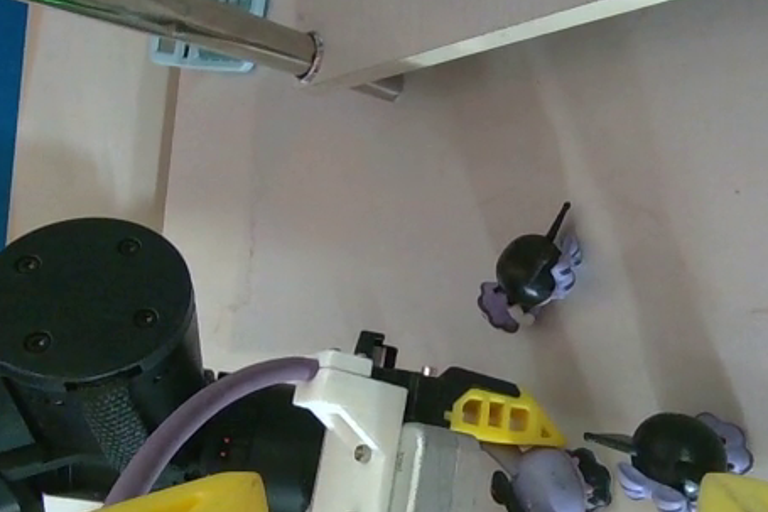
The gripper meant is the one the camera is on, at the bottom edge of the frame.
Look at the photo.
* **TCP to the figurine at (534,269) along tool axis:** 8.2 in.
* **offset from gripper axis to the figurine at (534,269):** Right: 1.0 in, then down: 2.7 in.
